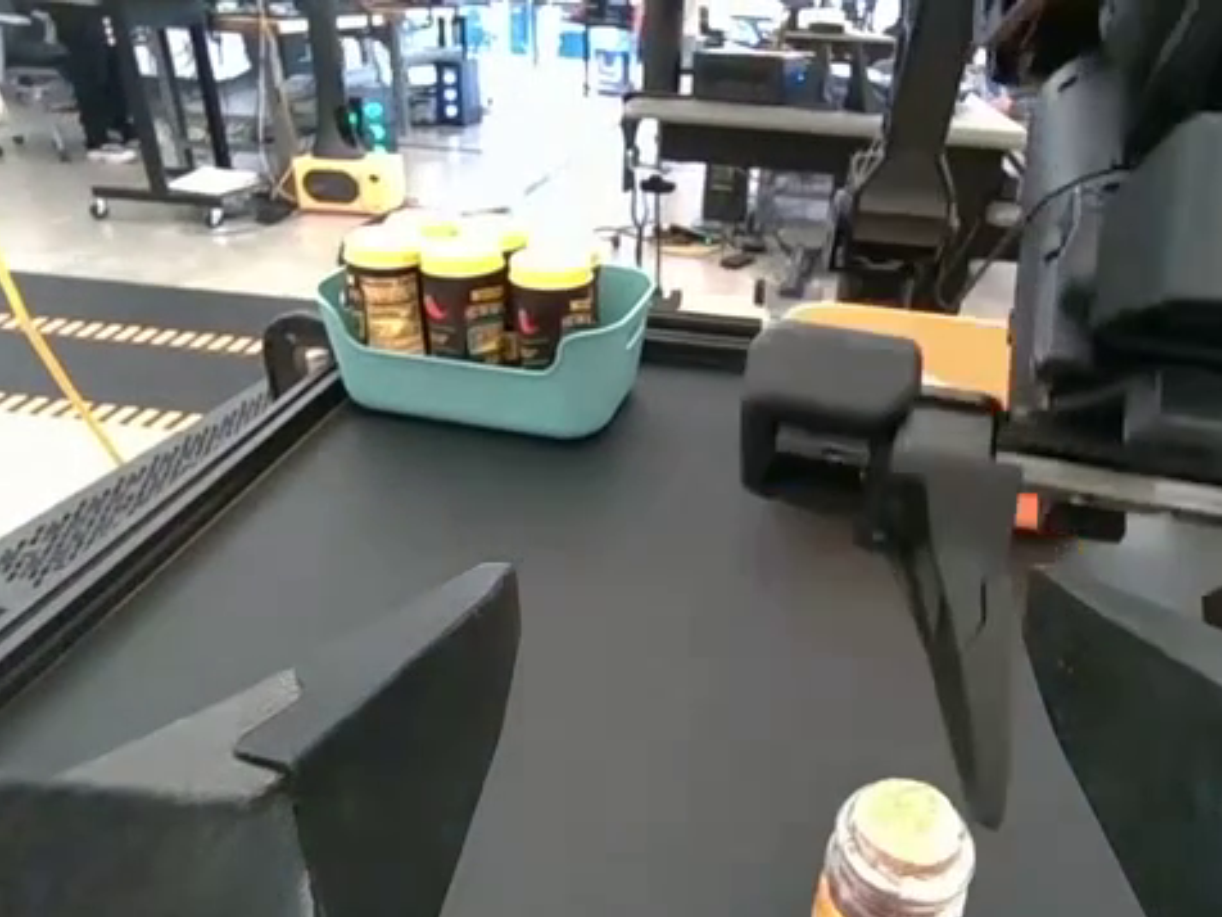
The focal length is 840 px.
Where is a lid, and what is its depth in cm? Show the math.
Position in the image: (383, 247)
Edges: (345, 247), (419, 247)
Span in pixels = 419 - 345 = 74 px
True span ≈ 4.5 cm
Distance = focal length × true span / span in pixels = 840 × 4.5 / 74 = 51.1 cm
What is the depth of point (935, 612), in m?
0.19
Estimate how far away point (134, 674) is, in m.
0.34
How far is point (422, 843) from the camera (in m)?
0.08
